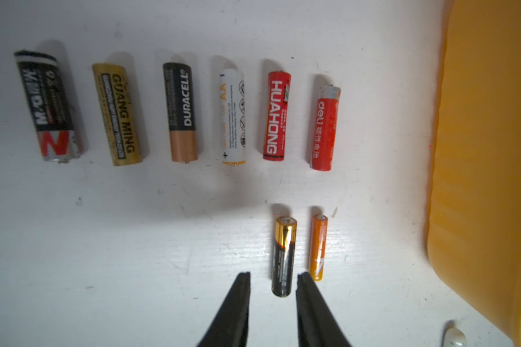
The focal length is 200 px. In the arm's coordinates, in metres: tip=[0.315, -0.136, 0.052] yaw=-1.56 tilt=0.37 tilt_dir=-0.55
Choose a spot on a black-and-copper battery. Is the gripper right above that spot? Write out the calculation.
Black-and-copper battery: at (286, 224)
Where the gripper would land: (263, 239)
Offset right in the image ≈ 0.012 m
Offset up in the image ≈ 0.014 m
Image right, in the arm's axes = (cos(yaw), sin(yaw)) = (cos(-1.56), sin(-1.56)) = (0.011, -1.000)
Image up, in the arm's axes = (-sin(yaw), cos(yaw)) = (1.000, 0.011)
Move = offset right × image right + offset up × image up = 0.012 × (0.011, -1.000) + 0.014 × (1.000, 0.011) = (0.014, -0.012) m
Goal = tip + move = (0.315, -0.136) + (0.014, -0.012) = (0.329, -0.148) m
Distance to move = √(0.014² + (-0.012)²) = 0.018 m
Lined up (within 0.02 m)? 0.018 < 0.02, so yes
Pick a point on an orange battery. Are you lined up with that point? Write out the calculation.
Orange battery: at (319, 219)
Where the gripper would land: (263, 239)
Offset right in the image ≈ 0.036 m
Offset up in the image ≈ 0.014 m
Image right, in the arm's axes = (cos(yaw), sin(yaw)) = (cos(-1.56), sin(-1.56)) = (0.011, -1.000)
Image up, in the arm's axes = (-sin(yaw), cos(yaw)) = (1.000, 0.011)
Move = offset right × image right + offset up × image up = 0.036 × (0.011, -1.000) + 0.014 × (1.000, 0.011) = (0.014, -0.036) m
Goal = tip + move = (0.315, -0.136) + (0.014, -0.036) = (0.329, -0.172) m
Distance to move = √(0.014² + (-0.036)²) = 0.039 m
Lined up (within 0.02 m)? 0.039 ≥ 0.02, so no
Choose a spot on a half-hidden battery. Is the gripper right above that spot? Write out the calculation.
Half-hidden battery: at (111, 77)
Where the gripper would land: (263, 239)
Offset right in the image ≈ -0.076 m
Offset up in the image ≈ 0.092 m
Image right, in the arm's axes = (cos(yaw), sin(yaw)) = (cos(-1.56), sin(-1.56)) = (0.011, -1.000)
Image up, in the arm's axes = (-sin(yaw), cos(yaw)) = (1.000, 0.011)
Move = offset right × image right + offset up × image up = -0.076 × (0.011, -1.000) + 0.092 × (1.000, 0.011) = (0.091, 0.077) m
Goal = tip + move = (0.315, -0.136) + (0.091, 0.077) = (0.406, -0.059) m
Distance to move = √(0.091² + 0.077²) = 0.119 m
Lined up (within 0.02 m)? 0.119 ≥ 0.02, so no
